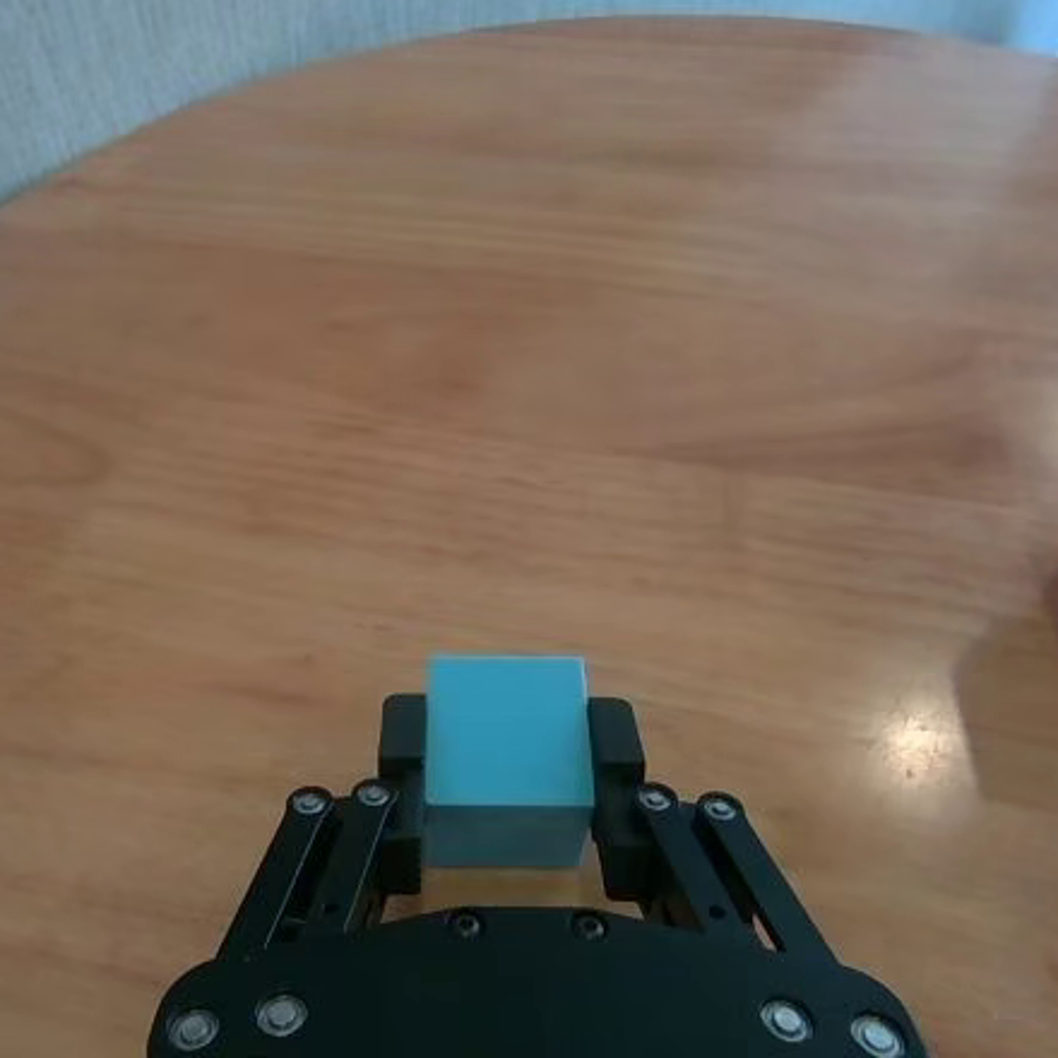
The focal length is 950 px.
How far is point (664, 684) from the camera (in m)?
0.212
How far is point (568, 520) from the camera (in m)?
0.245
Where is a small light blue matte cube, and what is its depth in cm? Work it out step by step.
Position in the image: (510, 756)
Opposite edges: (508, 657), (508, 866)
Size in the image = 866 - 657 = 209 px
Actual size ~ 4.0 cm
Depth = focal length * actual size / size in the image = 950 * 4.0 / 209 = 18.2 cm
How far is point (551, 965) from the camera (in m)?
0.099
